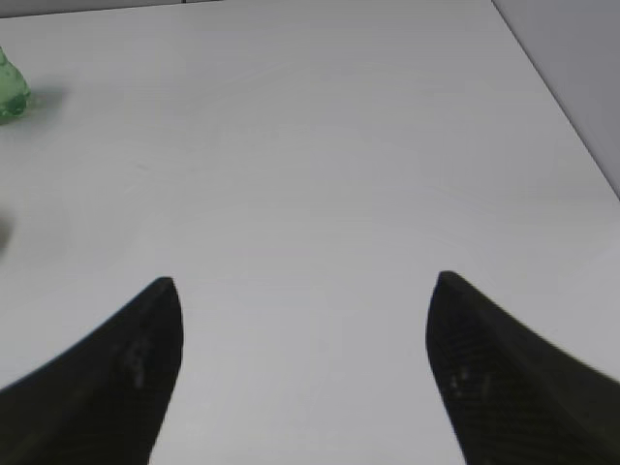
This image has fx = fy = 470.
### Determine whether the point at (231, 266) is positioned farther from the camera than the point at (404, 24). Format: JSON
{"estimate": false}

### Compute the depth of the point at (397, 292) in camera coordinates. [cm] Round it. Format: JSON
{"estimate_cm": 35}

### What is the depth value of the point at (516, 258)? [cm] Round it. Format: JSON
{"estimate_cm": 37}

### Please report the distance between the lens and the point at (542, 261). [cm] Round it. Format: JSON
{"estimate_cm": 37}

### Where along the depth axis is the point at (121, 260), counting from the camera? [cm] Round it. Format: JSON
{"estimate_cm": 38}

